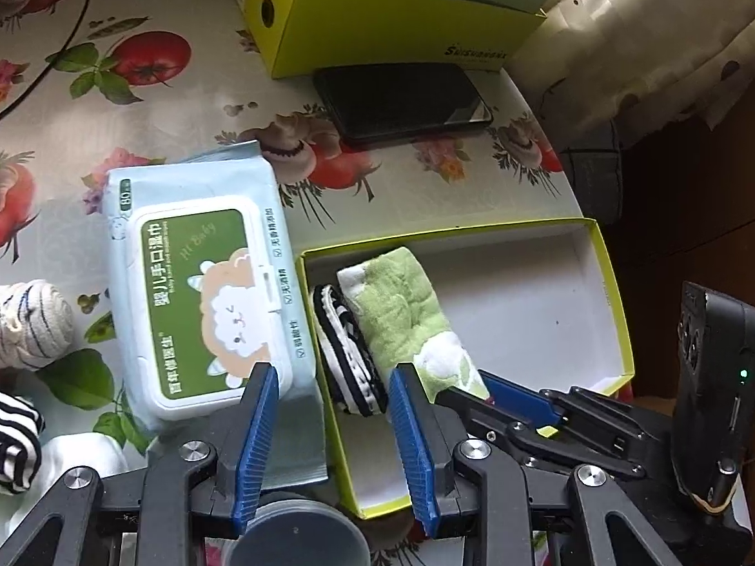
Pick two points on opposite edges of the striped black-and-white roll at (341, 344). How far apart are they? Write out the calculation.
True span ~ 7.6 cm
Endpoints: (322, 285), (366, 416)
Span in the image = sqrt((366 - 322)**2 + (416 - 285)**2) = 138 px
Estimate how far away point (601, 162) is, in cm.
61.8
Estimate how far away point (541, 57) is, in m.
0.360
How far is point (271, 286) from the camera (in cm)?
17.5
